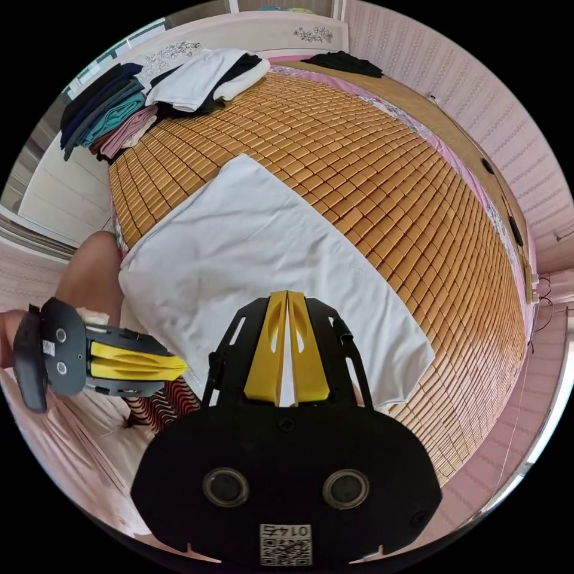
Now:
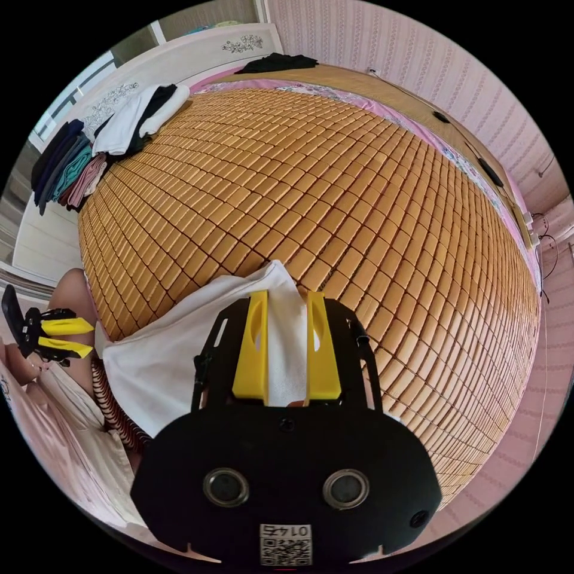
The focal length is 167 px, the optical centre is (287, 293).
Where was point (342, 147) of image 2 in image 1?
[427, 196]
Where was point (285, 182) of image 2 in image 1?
[392, 219]
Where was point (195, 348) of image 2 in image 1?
hidden
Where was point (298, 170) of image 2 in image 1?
[400, 210]
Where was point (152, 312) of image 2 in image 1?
hidden
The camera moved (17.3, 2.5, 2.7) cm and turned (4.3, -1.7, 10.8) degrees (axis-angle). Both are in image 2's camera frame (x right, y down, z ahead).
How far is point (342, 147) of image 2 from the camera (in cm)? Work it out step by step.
Same point in image 1: (427, 196)
Lens distortion: too large to triangulate
Estimated depth ≈ 23.8 cm
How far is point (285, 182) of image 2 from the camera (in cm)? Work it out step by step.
Same point in image 1: (392, 219)
Lens distortion: too large to triangulate
Estimated depth ≈ 22.9 cm
